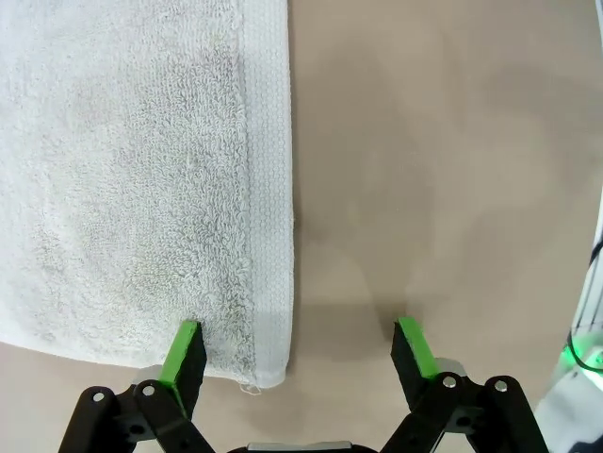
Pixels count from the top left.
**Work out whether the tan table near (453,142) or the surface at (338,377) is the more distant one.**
the surface at (338,377)

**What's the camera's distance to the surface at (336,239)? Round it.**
13 cm

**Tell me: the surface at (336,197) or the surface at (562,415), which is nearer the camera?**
the surface at (336,197)

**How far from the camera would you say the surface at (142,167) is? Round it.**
13 cm

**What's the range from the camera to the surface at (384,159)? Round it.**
12 cm

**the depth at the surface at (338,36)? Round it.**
11 cm

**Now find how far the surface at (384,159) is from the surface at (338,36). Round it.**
5 cm

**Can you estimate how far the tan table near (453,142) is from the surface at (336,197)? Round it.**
5 cm

